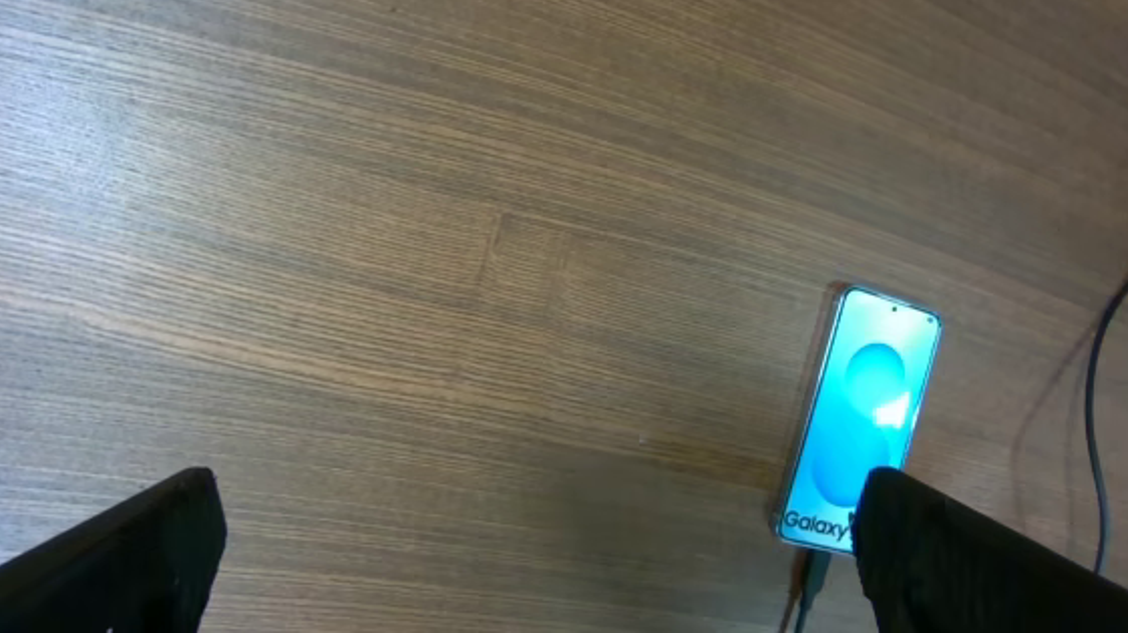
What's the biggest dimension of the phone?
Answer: Best guess, 0.146 meters.
